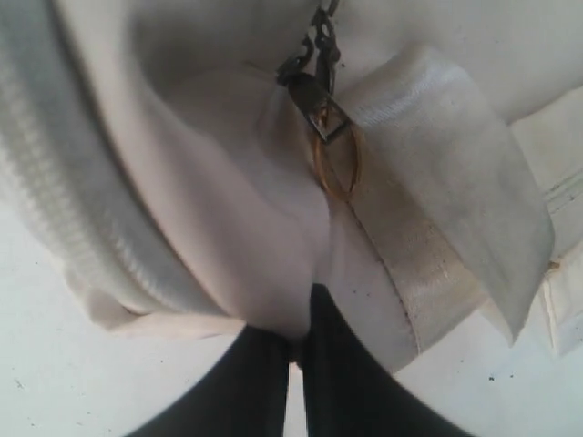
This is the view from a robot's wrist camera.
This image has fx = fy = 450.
I want to know how far the surface at [553, 367] is from the camera. Tell me briefly.

Around 27.9 centimetres.

Estimate the camera's range to the surface at [508, 40]. Tell me briefly.

Its depth is about 21.5 centimetres.

What's the range from the camera to the surface at [317, 299]? Tell me briefly.

The camera is 10.5 centimetres from the surface at [317, 299].

i need the depth for the surface at [28, 243]
Tell me briefly.

19.7 centimetres or so.

